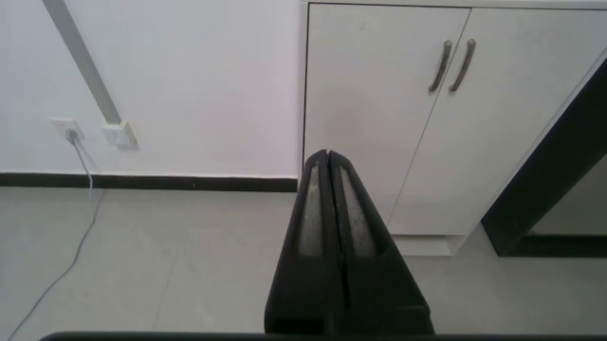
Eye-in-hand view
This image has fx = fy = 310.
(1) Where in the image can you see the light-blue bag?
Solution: This image doesn't seem to have a light-blue bag in it.
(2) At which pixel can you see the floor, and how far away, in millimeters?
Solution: x=171, y=246, 1170 millimetres
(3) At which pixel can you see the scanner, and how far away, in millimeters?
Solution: No scanner in view, so I can't say.
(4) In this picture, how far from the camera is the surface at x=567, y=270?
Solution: About 1175 millimetres.
